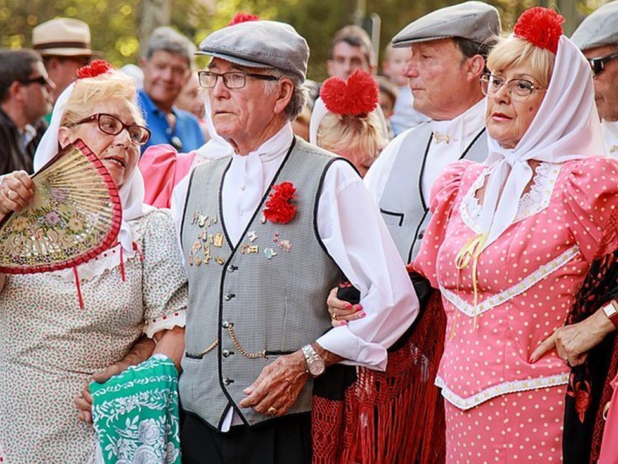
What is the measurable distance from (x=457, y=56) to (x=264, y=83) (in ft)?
5.03

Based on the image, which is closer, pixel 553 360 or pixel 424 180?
pixel 553 360

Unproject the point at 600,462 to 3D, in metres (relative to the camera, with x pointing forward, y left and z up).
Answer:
(6.83, -0.86, -0.68)

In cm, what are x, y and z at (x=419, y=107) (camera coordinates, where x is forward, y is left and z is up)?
(932, -45, 50)

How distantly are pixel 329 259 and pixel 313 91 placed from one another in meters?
6.04

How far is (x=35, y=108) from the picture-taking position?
13945mm

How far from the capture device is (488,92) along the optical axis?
297 inches

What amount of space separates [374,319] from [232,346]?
1.58 ft

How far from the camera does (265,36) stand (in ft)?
25.4

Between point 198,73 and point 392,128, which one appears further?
point 392,128

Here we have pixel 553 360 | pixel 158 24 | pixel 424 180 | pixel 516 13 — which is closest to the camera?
pixel 553 360

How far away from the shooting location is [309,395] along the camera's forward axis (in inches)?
305

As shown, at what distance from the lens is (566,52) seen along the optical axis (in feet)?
23.8

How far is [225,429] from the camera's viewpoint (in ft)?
24.9

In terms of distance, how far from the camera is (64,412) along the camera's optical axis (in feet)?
25.8

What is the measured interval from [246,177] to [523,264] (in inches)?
50.7

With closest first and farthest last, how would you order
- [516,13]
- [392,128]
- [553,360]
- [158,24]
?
[553,360] → [392,128] → [158,24] → [516,13]

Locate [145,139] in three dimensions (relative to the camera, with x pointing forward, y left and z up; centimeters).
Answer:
(826, 58, 33)

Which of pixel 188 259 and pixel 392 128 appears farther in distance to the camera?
pixel 392 128

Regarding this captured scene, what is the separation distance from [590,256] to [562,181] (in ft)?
0.84

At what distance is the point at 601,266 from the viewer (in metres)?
6.92

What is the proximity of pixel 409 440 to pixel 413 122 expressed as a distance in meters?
9.16

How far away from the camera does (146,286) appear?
8062 mm
